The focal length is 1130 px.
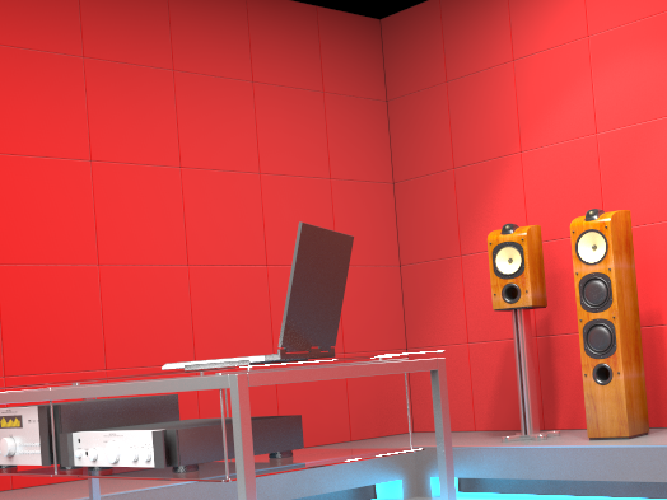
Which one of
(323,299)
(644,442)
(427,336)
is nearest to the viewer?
(323,299)

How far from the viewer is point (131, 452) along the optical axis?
239 cm

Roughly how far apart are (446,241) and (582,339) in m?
1.58

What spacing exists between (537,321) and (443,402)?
12.0ft

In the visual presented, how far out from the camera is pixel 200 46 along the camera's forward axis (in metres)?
6.03

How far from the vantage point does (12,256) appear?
5.20m

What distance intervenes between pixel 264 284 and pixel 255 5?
5.01 feet

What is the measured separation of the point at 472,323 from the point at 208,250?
5.08 feet

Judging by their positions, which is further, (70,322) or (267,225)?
(267,225)

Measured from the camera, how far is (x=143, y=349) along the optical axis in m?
5.56

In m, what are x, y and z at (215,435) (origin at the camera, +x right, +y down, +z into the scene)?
(-0.25, 0.39, 2.39)

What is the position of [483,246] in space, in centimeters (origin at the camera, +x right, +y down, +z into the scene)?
(83, -2, 627)

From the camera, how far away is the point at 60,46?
18.0ft

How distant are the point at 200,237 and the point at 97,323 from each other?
2.46 feet

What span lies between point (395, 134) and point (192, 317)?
1827 millimetres

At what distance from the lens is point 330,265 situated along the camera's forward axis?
8.27 feet

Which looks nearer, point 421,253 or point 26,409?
point 26,409

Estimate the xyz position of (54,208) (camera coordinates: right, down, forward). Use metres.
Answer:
(-1.29, -0.19, 5.36)

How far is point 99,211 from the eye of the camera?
5.51 meters

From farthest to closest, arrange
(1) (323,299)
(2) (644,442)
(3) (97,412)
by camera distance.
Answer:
(2) (644,442) → (3) (97,412) → (1) (323,299)

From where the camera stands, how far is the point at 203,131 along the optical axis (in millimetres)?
5967

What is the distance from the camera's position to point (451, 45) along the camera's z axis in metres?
6.48

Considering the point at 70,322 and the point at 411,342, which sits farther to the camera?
the point at 411,342
